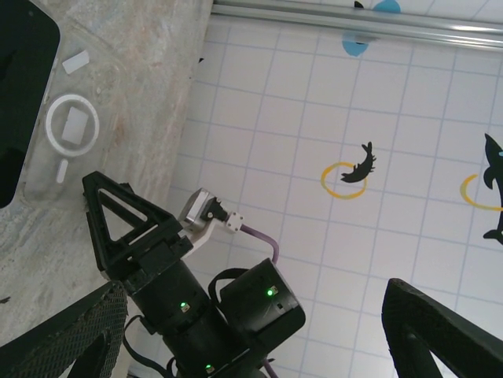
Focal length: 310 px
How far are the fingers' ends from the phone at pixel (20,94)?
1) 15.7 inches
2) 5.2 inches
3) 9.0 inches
3
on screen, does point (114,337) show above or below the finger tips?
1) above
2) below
2
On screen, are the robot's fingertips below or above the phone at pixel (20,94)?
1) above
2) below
2
